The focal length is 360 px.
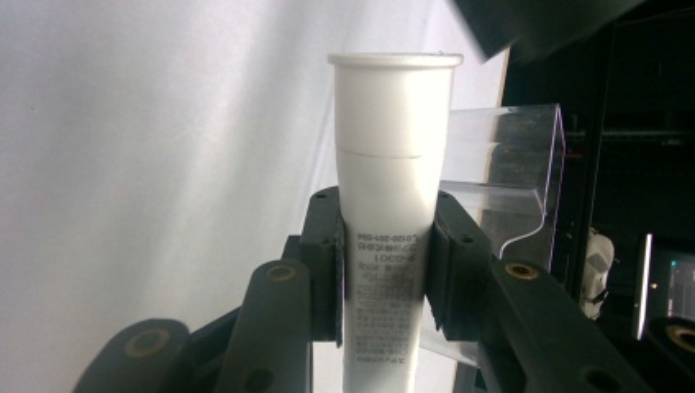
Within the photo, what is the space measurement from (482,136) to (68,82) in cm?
17.6

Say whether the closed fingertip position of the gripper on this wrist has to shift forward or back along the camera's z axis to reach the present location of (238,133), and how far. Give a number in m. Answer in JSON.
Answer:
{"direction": "forward", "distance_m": 0.032}

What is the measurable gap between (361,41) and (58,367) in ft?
0.64

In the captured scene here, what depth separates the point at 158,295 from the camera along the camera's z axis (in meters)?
0.12

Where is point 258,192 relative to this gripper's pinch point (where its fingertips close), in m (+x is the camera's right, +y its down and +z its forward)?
(-0.047, -0.008, 0.043)

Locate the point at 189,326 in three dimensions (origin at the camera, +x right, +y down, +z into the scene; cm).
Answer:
(-6.0, 5.0, 13.5)

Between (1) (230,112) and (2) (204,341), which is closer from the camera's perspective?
(2) (204,341)

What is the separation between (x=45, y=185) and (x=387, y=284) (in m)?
0.10

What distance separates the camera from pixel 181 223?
0.422 feet

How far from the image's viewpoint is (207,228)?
0.14 m

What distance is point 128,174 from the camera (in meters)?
0.11

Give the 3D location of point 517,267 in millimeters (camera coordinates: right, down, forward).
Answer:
(34, 14, 70)

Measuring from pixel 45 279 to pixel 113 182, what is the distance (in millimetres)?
32

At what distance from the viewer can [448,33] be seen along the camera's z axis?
30.5 cm

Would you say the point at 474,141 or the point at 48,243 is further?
the point at 474,141

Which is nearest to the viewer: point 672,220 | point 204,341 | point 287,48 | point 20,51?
point 204,341

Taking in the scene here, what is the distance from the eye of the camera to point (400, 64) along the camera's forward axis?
0.209 ft

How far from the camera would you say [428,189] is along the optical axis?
0.254 feet

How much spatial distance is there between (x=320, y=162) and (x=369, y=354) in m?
0.11

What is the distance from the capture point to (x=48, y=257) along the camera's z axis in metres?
0.10

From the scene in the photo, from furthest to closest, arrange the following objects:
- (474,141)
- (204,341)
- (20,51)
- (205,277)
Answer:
(474,141), (205,277), (20,51), (204,341)

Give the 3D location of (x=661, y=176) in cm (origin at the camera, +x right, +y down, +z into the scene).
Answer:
(146.0, -9.3, 164.1)

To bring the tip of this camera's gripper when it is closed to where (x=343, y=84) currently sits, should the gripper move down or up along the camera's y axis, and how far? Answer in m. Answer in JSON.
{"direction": "up", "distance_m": 0.029}

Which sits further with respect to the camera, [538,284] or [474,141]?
[474,141]

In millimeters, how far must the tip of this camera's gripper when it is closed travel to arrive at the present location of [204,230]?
68

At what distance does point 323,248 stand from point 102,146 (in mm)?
80

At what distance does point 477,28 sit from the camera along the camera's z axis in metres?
0.09
